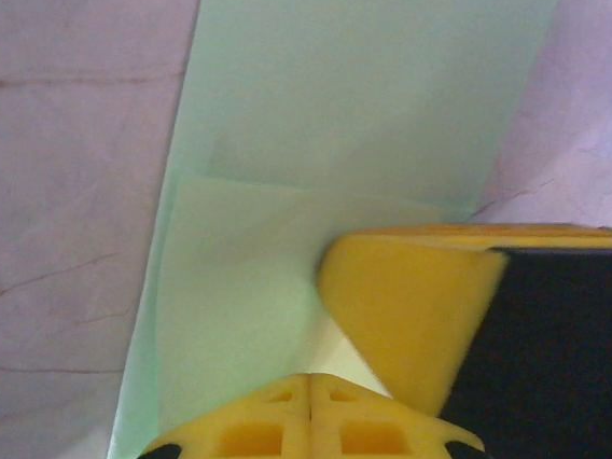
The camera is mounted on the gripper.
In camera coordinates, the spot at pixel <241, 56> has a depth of 70 mm.
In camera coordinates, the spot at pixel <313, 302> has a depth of 103 mm.
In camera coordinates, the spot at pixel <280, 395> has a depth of 80 mm.
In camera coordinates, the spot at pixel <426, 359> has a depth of 74 mm.
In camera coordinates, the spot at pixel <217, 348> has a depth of 90 mm.
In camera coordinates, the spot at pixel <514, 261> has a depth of 68 mm.
